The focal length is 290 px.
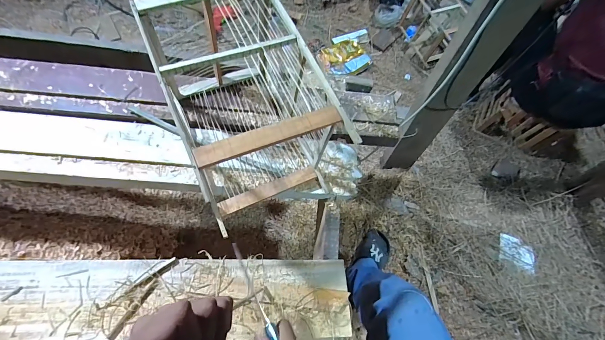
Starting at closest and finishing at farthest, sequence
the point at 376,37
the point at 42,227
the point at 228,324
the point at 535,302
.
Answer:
1. the point at 228,324
2. the point at 42,227
3. the point at 535,302
4. the point at 376,37

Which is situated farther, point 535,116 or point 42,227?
point 535,116

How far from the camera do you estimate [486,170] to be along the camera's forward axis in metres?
1.34

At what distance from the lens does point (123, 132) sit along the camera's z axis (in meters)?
0.61

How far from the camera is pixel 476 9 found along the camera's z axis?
657 mm

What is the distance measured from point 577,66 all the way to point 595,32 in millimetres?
107

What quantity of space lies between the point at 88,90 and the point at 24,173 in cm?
20.7

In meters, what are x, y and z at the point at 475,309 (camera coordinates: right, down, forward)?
(0.613, 0.495, 1.038)

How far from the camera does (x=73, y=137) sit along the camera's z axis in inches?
23.56

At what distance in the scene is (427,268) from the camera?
41.75 inches

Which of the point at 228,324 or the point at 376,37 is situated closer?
the point at 228,324

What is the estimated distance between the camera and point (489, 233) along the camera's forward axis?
1.20 metres

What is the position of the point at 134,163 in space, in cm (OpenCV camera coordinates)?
(-33.9, -1.4, 59.3)

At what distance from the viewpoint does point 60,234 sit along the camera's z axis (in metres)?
0.70

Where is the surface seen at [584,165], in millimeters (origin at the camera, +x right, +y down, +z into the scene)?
(1316, -20, 1368)

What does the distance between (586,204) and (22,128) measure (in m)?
1.91

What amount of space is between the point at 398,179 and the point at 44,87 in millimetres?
1147

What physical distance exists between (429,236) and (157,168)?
976 mm

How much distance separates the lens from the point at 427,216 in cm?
115.0

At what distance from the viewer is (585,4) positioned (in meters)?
0.93

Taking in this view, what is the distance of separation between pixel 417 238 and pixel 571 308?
1.953 ft

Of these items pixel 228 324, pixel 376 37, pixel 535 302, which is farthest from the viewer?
pixel 376 37
